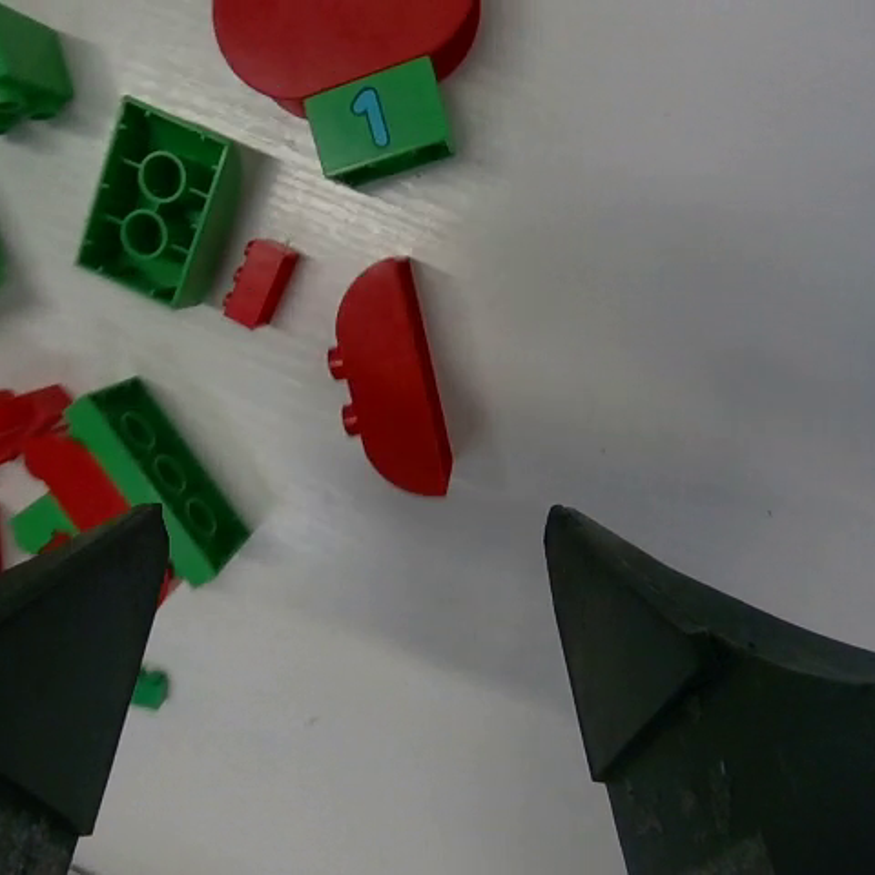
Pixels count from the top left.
(1) Is the red half-round brick located at (394,378) at a distance of less than 12 cm from the tips of the gripper fingers? Reply YES or NO.
Solution: YES
